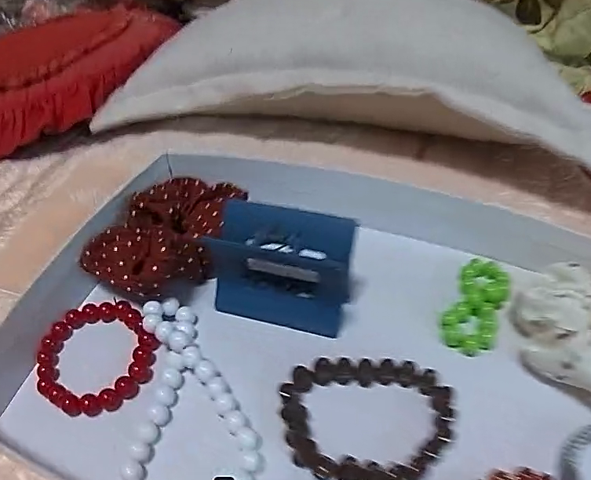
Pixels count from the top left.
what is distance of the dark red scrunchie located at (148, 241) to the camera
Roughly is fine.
~0.23 metres
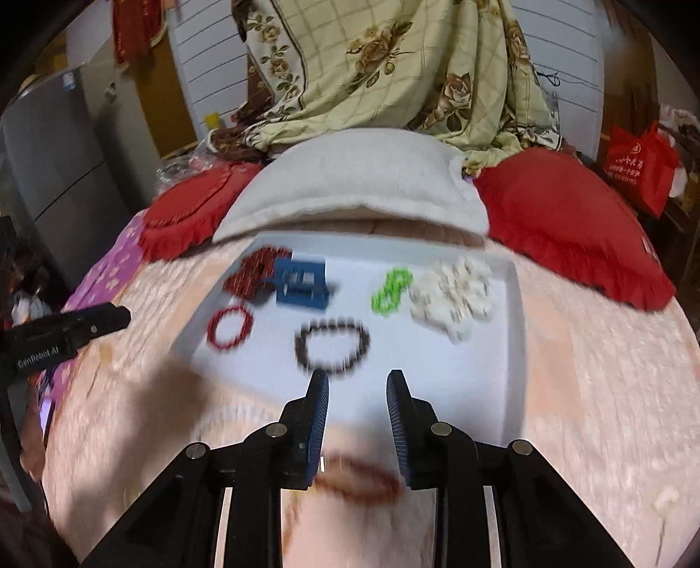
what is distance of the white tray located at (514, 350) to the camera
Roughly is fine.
~0.21 metres
